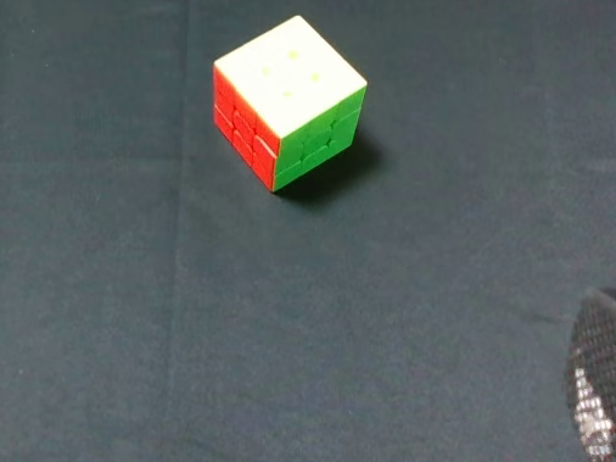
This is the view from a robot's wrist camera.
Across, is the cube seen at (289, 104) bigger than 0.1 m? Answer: nope
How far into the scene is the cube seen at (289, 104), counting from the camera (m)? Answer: 0.361
